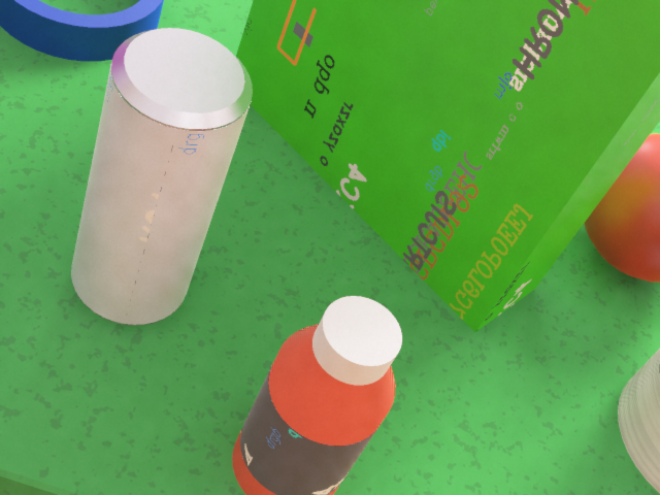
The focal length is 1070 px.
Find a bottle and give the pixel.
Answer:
(320, 402)

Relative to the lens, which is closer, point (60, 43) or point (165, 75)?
point (165, 75)

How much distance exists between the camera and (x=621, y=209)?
55.4 centimetres

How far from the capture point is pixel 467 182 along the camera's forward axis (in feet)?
1.638

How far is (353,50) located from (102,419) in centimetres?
21.0

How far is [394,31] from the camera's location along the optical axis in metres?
0.494

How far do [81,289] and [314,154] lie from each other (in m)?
0.157

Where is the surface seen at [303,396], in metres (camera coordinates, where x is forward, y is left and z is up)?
(0.390, 0.010, -0.054)

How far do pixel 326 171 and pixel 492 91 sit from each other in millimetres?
128

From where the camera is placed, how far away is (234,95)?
0.395 meters

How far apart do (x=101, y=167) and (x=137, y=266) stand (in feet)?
0.158

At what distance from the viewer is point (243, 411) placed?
47.0 centimetres

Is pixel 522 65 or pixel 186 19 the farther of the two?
pixel 186 19

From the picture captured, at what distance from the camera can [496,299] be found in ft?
1.696

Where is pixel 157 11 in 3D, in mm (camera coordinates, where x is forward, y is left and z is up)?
(588, 95, 129)

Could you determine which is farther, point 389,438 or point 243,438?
point 389,438

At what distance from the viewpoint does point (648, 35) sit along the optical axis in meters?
0.404

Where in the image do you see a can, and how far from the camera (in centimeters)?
[157,172], 40.0 centimeters

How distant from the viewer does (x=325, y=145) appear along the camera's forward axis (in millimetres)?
561
